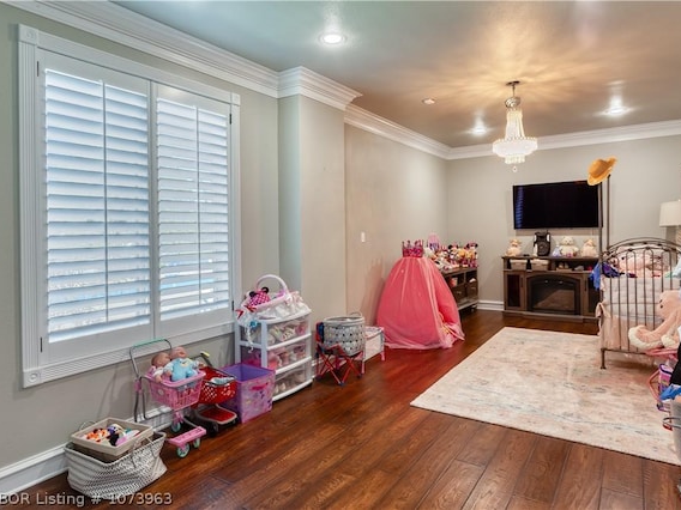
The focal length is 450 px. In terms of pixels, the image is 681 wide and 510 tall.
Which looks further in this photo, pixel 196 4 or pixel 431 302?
pixel 431 302

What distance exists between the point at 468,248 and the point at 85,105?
5.48 metres

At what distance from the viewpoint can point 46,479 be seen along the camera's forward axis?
2.33 meters

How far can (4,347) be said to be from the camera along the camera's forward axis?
2189mm

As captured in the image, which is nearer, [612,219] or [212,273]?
[212,273]

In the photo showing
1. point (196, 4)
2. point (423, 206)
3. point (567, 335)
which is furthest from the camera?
point (423, 206)

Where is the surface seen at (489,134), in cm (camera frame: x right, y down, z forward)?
(204, -165, 610)

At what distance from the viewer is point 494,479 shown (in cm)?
228

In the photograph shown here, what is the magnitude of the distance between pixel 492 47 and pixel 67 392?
11.3ft

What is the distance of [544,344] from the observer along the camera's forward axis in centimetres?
486

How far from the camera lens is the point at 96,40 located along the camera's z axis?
100 inches

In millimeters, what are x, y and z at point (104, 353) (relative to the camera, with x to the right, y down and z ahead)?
(-1353, 568, 2572)

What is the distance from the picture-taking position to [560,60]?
135 inches

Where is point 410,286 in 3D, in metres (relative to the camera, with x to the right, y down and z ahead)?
(0.79, 0.36, 5.03)

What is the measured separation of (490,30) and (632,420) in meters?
2.71

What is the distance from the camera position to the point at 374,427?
9.49 feet

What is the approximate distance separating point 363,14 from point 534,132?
4.16 m

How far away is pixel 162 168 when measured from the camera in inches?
113

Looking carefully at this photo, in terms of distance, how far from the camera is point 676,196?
566cm

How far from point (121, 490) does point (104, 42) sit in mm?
2431

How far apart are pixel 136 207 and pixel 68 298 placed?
0.65 m

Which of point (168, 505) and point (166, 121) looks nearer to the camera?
point (168, 505)

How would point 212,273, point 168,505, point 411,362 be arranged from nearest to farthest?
point 168,505 < point 212,273 < point 411,362
